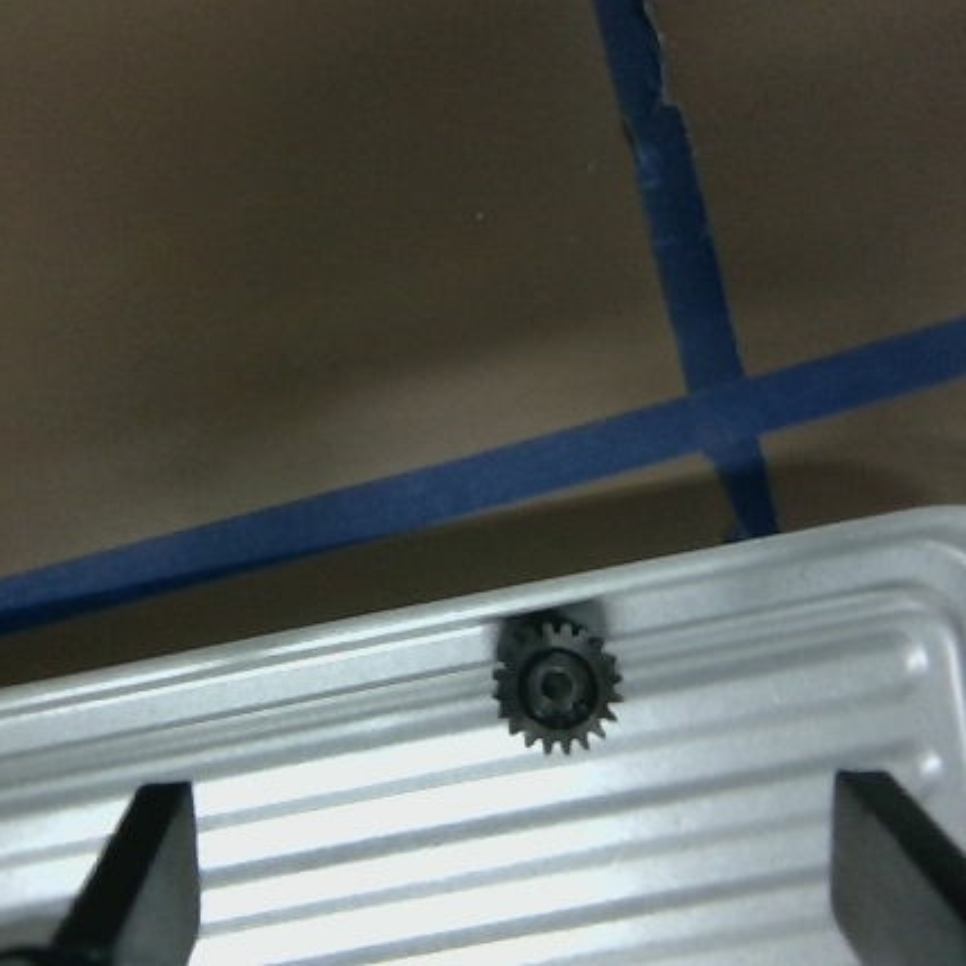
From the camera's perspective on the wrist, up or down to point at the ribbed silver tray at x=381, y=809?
Down
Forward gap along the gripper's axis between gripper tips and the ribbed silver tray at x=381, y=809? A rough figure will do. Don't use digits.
One inch
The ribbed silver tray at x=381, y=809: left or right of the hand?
Left
